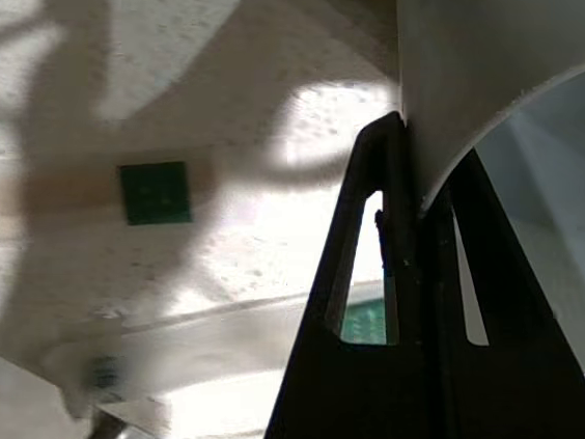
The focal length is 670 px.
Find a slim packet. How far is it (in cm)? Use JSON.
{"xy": [155, 193], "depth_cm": 29.3}
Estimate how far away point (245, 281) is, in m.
0.313
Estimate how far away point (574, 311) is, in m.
0.150
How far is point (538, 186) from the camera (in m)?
0.180
